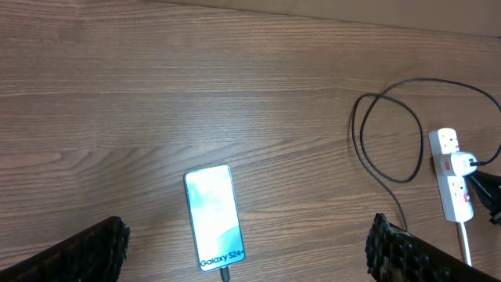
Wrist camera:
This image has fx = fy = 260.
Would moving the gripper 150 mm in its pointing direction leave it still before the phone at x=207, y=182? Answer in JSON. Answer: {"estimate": true}
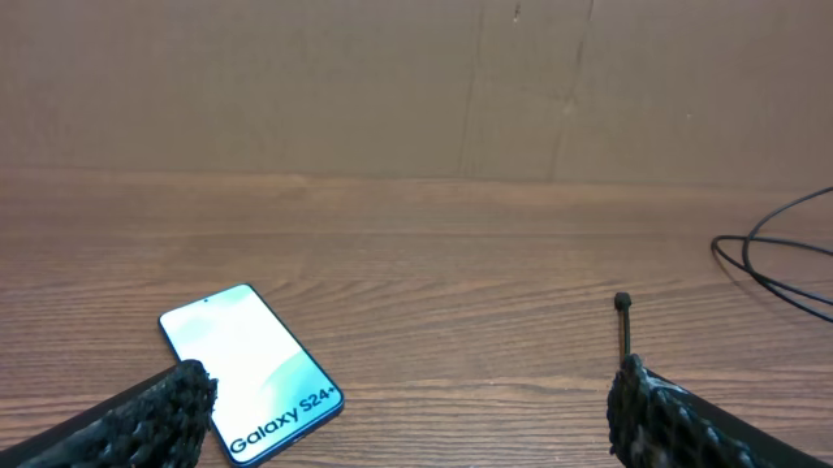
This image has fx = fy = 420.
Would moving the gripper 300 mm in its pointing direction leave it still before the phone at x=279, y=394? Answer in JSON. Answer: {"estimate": false}
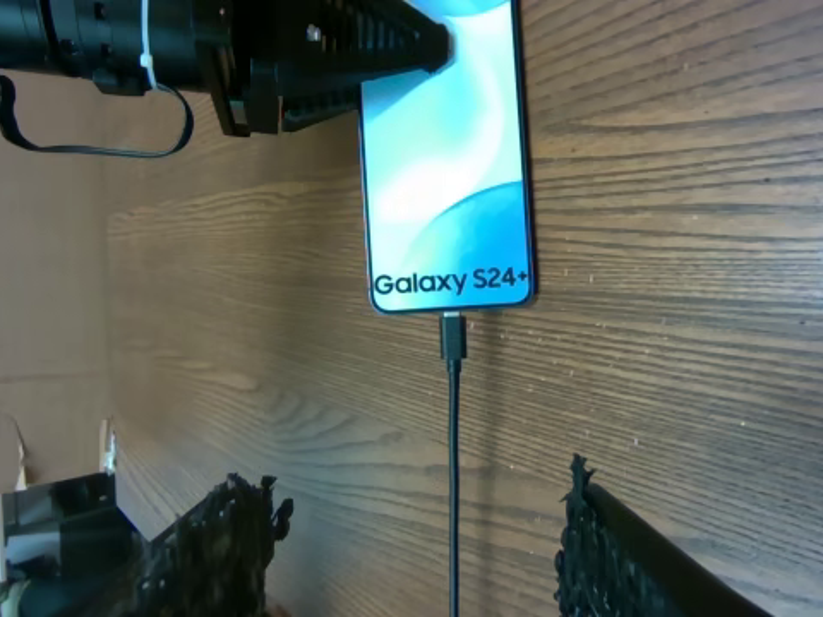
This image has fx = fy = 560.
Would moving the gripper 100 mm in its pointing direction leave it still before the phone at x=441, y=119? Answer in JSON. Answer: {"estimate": true}
